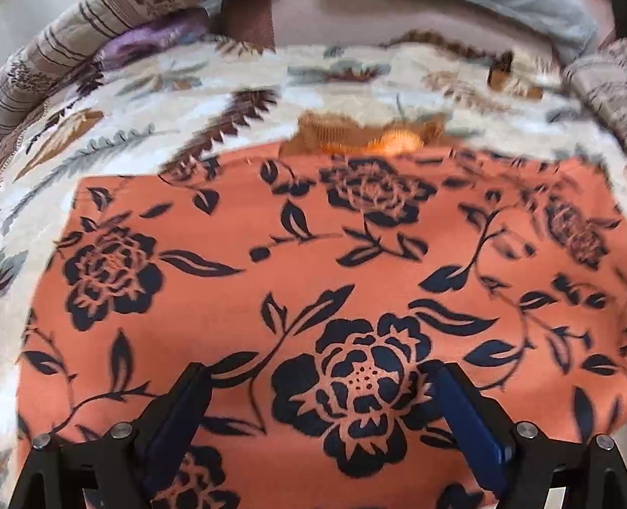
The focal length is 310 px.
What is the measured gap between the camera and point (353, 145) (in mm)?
245

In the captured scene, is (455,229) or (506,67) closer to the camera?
(455,229)

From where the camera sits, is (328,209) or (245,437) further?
(328,209)

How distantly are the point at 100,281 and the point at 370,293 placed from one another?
14.9 cm

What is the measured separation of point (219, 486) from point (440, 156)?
0.866ft

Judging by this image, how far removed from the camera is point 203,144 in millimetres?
278

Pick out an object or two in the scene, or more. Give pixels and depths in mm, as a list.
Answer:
- cream leaf-print blanket [85, 147]: 290 mm

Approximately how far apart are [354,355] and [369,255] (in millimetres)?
57

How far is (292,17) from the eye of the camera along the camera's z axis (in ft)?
1.451

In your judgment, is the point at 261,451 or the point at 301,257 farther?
the point at 301,257

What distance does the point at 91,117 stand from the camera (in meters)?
0.336

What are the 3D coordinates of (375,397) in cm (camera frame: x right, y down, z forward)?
(2.5, 5.7, 11.4)

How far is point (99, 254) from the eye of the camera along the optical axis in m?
0.160

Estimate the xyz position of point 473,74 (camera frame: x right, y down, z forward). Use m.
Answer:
(0.273, -0.322, 0.424)

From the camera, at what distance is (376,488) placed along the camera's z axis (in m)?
0.090

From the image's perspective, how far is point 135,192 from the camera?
0.198 m

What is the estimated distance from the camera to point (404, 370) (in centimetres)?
11.9

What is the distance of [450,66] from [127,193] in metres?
0.523
